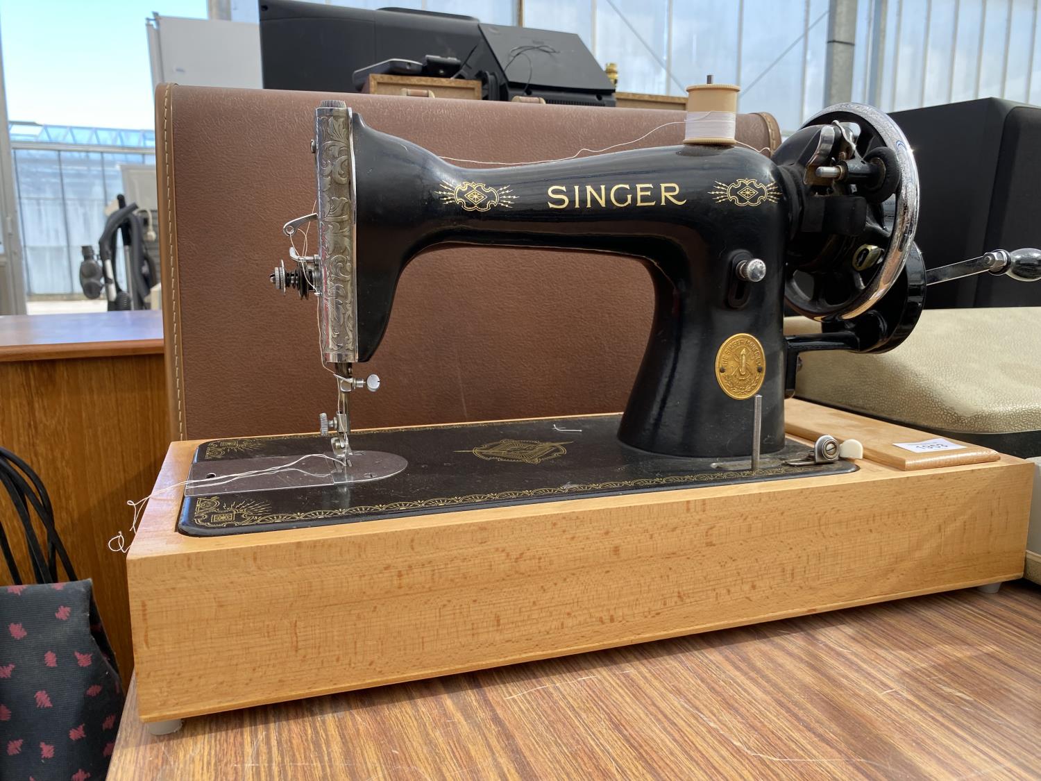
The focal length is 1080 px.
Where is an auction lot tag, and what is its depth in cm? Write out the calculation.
Pixel: (930, 446)
Edge pixels: (893, 443), (964, 446)
Size in pixels = sqrt((964 - 893)^2 + (446 - 443)^2) = 71 px
Real size ≈ 4.1 cm
Depth = focal length * real size / size in pixels = 1080 * 4.1 / 71 = 62.4 cm
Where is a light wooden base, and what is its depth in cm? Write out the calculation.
Pixel: (545, 577)
Edge pixels: (133, 627), (1026, 514)
Size in pixels = sqrt((1026 - 133)^2 + (627 - 514)^2) = 900 px
Real size ≈ 43.8 cm
Depth = focal length * real size / size in pixels = 1080 * 43.8 / 900 = 52.6 cm
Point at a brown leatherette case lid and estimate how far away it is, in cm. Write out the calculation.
Pixel: (439, 297)
Edge pixels: (164, 259), (647, 284)
Size in pixels = sqrt((647 - 164)^2 + (284 - 259)^2) = 484 px
Real size ≈ 33.5 cm
Depth = focal length * real size / size in pixels = 1080 * 33.5 / 484 = 74.8 cm
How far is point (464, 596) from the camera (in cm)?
51.3
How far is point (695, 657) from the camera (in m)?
0.554
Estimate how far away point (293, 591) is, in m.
0.488
